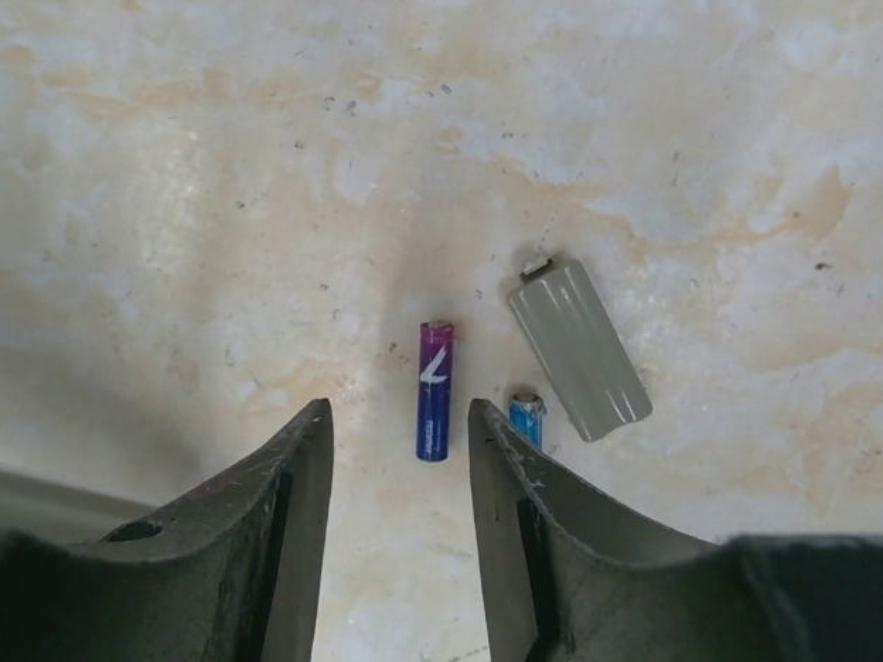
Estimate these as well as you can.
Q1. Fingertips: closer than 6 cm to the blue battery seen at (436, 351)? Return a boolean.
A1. true

